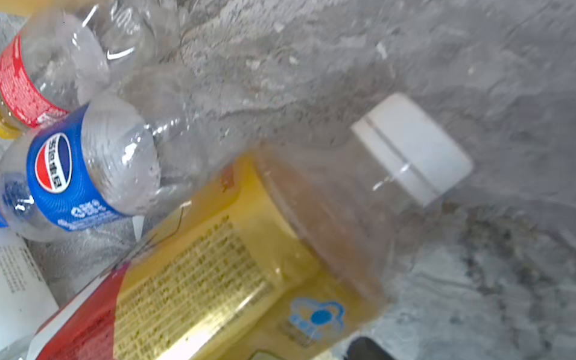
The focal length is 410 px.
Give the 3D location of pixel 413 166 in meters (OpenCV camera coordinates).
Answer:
(0.032, -0.004, 0.133)

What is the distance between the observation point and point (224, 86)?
0.667 feet

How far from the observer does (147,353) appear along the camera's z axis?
13.7 cm

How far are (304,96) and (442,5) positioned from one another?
5.8cm

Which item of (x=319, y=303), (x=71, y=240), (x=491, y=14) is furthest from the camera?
(x=71, y=240)

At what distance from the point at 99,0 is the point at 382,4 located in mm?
118

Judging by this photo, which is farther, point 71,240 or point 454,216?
point 71,240

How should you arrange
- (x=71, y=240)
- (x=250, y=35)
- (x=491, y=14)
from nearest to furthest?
1. (x=491, y=14)
2. (x=250, y=35)
3. (x=71, y=240)

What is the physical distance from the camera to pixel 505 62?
169 millimetres

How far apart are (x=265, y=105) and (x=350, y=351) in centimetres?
11.4

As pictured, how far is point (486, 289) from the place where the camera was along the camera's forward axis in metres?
0.17

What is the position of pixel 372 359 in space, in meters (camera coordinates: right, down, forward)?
(0.015, 0.034, 0.099)

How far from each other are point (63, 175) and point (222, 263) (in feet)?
0.29

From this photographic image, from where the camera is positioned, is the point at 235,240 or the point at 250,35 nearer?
the point at 235,240

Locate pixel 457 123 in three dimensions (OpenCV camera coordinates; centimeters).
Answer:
(5.6, -2.0, 17.3)

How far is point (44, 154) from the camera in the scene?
16.7cm

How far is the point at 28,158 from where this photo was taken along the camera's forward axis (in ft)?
0.56

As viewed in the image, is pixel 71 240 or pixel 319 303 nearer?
pixel 319 303

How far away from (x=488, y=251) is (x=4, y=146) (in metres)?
0.30

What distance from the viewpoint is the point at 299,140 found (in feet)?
0.63

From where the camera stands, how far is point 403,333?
0.18 metres

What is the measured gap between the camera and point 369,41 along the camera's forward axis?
182mm

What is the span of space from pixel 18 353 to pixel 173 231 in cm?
12.8
